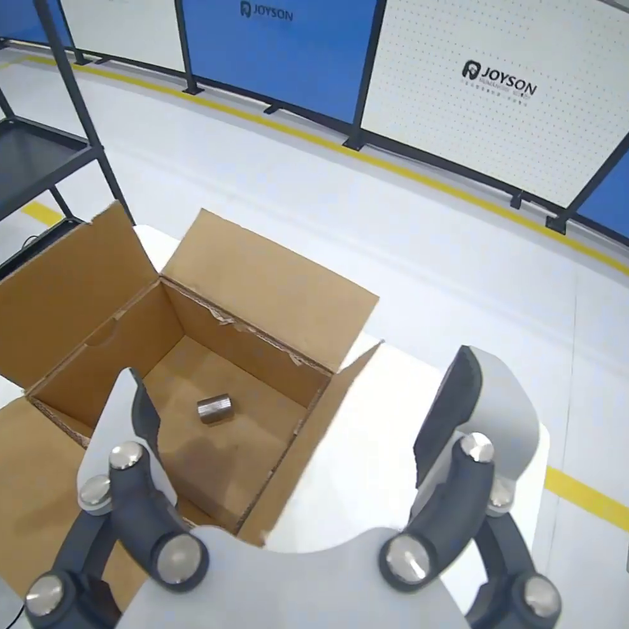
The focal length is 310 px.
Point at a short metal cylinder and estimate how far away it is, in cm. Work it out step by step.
Location: (214, 409)
Opposite edges: (198, 414), (232, 404)
Span in the image = sqrt((232 - 198)^2 + (414 - 404)^2) = 35 px
Actual span: about 5.2 cm
Depth = focal length * actual span / span in the image = 310 * 5.2 / 35 = 46.1 cm
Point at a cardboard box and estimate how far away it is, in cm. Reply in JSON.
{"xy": [239, 316], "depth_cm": 41.7}
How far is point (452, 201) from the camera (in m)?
1.963
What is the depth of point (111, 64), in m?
2.495
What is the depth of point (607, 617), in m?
0.880
